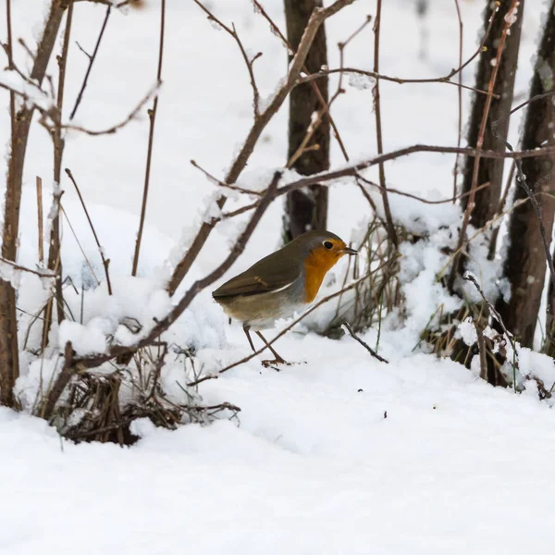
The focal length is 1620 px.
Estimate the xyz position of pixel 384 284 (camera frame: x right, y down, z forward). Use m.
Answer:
(0.45, 0.03, 6.80)

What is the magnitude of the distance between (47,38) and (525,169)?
11.9ft

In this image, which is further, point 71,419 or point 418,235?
point 418,235

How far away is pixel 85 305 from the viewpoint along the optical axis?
3.86 meters

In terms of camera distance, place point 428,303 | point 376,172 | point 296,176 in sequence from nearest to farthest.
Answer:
1. point 296,176
2. point 428,303
3. point 376,172

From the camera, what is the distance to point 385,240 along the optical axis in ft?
23.4

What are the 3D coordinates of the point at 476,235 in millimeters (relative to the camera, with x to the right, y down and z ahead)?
(799, -169, 6512)

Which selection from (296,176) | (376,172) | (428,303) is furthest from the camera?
(376,172)

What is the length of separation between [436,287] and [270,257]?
839 mm

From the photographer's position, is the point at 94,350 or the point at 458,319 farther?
the point at 458,319

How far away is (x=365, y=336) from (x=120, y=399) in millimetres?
3064

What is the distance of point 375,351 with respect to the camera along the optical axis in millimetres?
5656

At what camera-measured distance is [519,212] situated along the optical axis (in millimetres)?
6879

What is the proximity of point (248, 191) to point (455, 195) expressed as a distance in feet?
11.3

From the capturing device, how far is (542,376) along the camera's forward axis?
18.4 ft

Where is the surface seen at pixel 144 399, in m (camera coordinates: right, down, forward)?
(-0.30, 0.28, 3.71)

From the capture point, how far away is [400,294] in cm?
682

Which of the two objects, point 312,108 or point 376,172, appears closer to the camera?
point 312,108

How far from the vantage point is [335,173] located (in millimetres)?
3121

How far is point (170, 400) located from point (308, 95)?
4.10m

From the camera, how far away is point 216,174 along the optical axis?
34.7 feet

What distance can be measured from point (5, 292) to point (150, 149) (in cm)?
47

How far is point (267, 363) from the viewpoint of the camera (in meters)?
5.40
